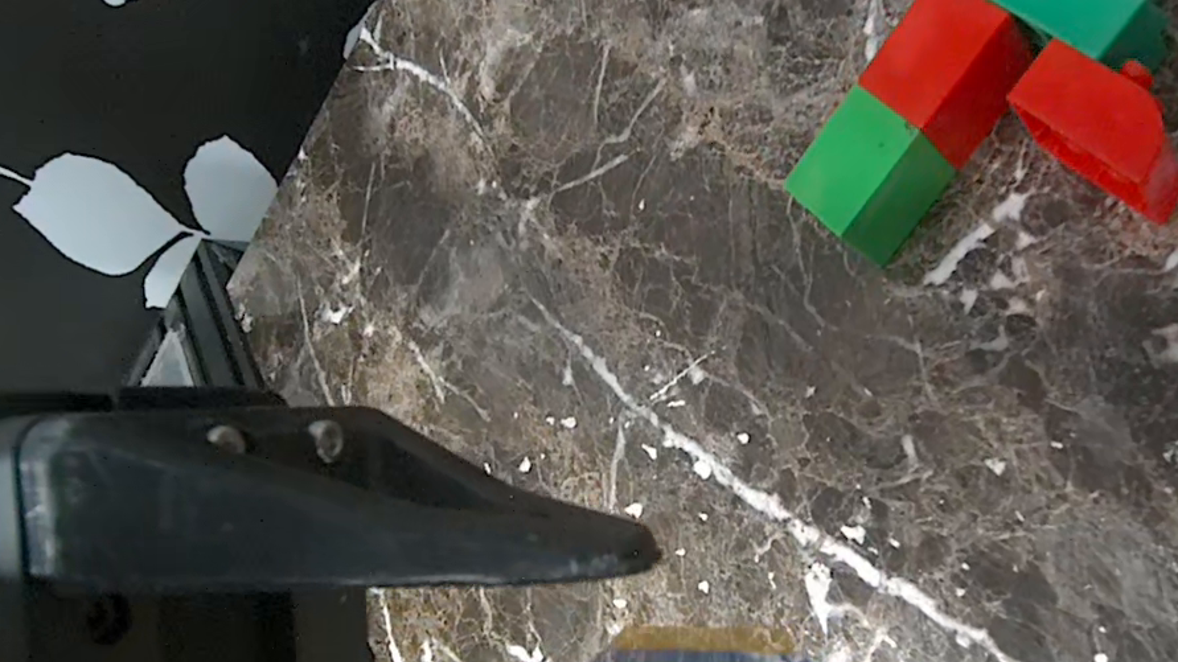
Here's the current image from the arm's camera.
Across, is the green brick at pixel 874,176 bigger than 8 cm? -> nope
What's the z-distance of the green brick at pixel 874,176 from the camera in cm? A rough figure will do. -> 28 cm
